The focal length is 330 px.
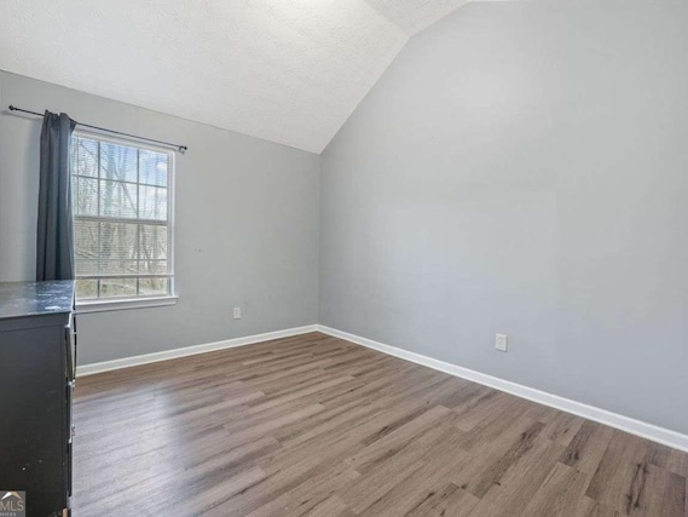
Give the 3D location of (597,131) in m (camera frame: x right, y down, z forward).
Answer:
(1.67, -0.84, 2.20)

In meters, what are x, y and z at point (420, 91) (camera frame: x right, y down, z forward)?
(0.73, -1.61, 3.17)

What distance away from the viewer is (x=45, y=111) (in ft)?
7.89

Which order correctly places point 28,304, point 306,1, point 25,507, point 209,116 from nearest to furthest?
point 25,507 → point 28,304 → point 306,1 → point 209,116

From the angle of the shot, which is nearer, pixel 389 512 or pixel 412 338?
pixel 389 512

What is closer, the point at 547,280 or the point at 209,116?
the point at 547,280

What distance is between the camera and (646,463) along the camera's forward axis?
179 cm

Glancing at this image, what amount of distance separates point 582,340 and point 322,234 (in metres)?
2.91

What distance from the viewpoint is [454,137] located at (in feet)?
9.62

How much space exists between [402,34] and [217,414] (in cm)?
363

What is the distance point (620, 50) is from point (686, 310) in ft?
5.38

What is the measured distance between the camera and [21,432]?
1.10 meters

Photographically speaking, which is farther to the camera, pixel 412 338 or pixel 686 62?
pixel 412 338

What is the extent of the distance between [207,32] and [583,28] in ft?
8.89

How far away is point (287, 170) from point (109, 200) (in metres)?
1.87

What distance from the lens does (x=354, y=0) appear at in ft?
8.95

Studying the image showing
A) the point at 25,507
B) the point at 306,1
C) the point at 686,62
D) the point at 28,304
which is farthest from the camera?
the point at 306,1

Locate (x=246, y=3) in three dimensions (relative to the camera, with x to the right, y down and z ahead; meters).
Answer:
(-0.75, -1.94, 2.46)

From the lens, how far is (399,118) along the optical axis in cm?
336

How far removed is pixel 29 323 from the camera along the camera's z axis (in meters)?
1.13

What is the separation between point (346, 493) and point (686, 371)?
206 cm

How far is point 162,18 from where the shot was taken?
2344 millimetres

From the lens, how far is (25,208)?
237 centimetres
